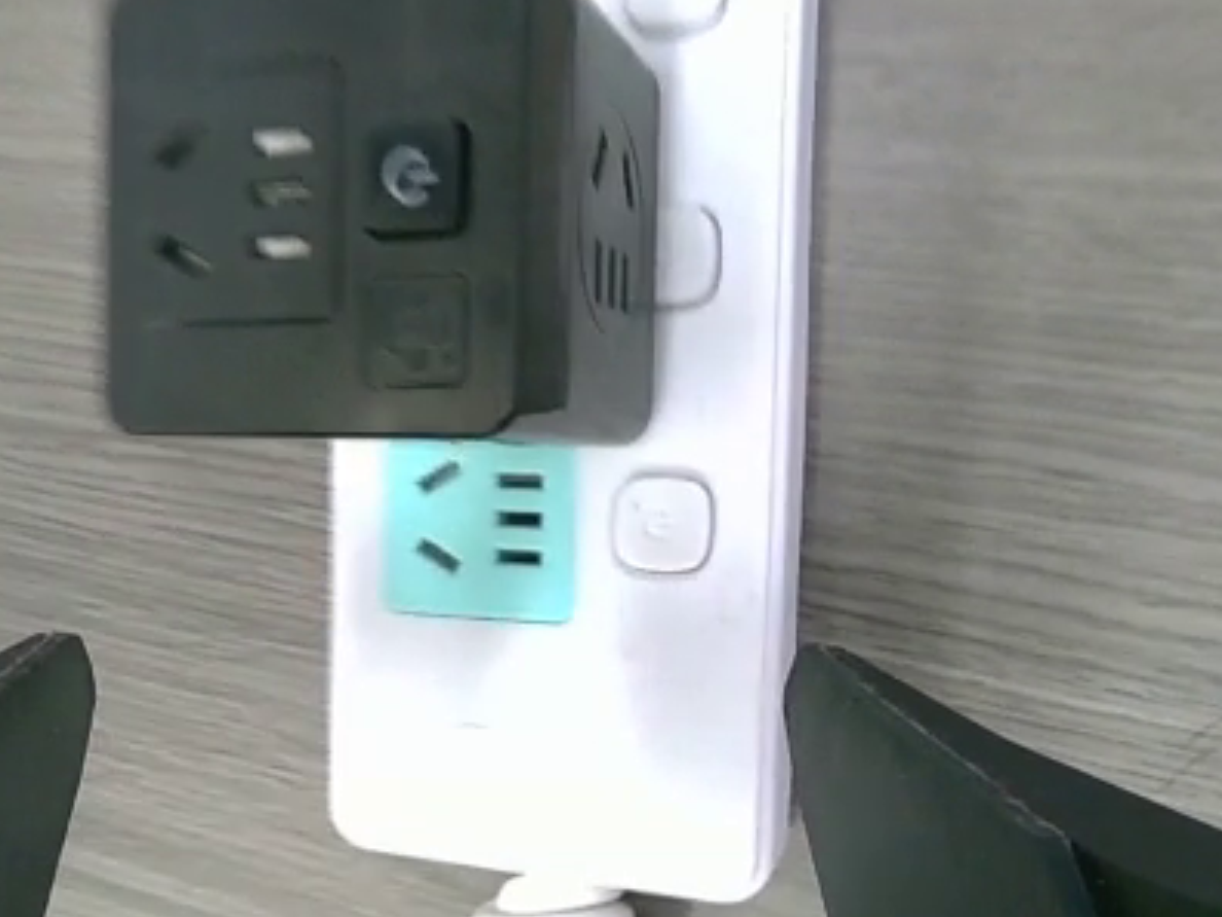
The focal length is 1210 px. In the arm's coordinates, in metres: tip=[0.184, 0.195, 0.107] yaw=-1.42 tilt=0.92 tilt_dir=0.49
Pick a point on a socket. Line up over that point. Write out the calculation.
Socket: at (482, 514)
Spot straight below the gripper: (571, 633)
Gap right in the picture ~ -0.014 m
Gap up in the picture ~ 0.020 m
Picture right, in the arm's axes = (cos(yaw), sin(yaw)) = (cos(-1.42), sin(-1.42)) = (0.150, -0.989)
Picture up, in the arm's axes = (-sin(yaw), cos(yaw)) = (0.989, 0.150)
Move = gap right * picture right + gap up * picture up = -0.014 * (0.150, -0.989) + 0.020 * (0.989, 0.150) = (0.018, 0.017) m
New position = tip + move = (0.184, 0.195) + (0.018, 0.017) = (0.202, 0.212) m
Distance to move = sqrt(0.018**2 + 0.017**2) = 0.025 m
Lined up already (within 0.02 m)? 0.025 >= 0.02, so no
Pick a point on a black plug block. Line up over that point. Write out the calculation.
Black plug block: at (384, 146)
Spot straight below the gripper: (571, 633)
Gap right in the picture ~ -0.002 m
Gap up in the picture ~ 0.063 m
Picture right, in the arm's axes = (cos(yaw), sin(yaw)) = (cos(-1.42), sin(-1.42)) = (0.150, -0.989)
Picture up, in the arm's axes = (-sin(yaw), cos(yaw)) = (0.989, 0.150)
Move = gap right * picture right + gap up * picture up = -0.002 * (0.150, -0.989) + 0.063 * (0.989, 0.150) = (0.062, 0.011) m
New position = tip + move = (0.184, 0.195) + (0.062, 0.011) = (0.246, 0.206) m
Distance to move = sqrt(0.062**2 + 0.011**2) = 0.063 m
Lined up already (within 0.02 m)? 0.063 >= 0.02, so no
